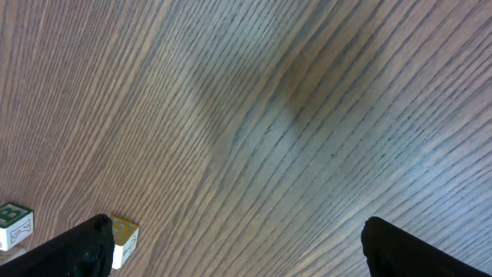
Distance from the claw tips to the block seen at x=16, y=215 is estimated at 29 cm.
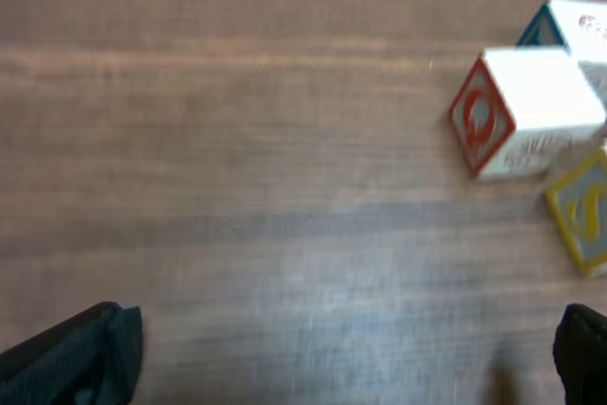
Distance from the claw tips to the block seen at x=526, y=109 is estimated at 8 cm.
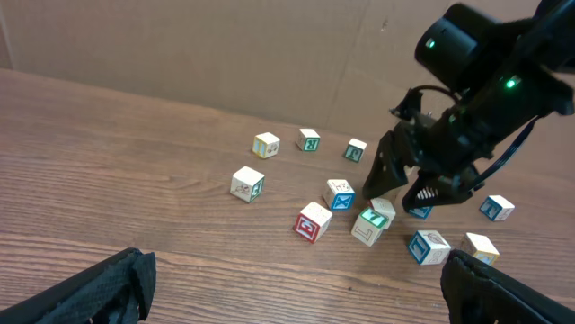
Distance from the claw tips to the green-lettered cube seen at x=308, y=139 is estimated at 43 cm.
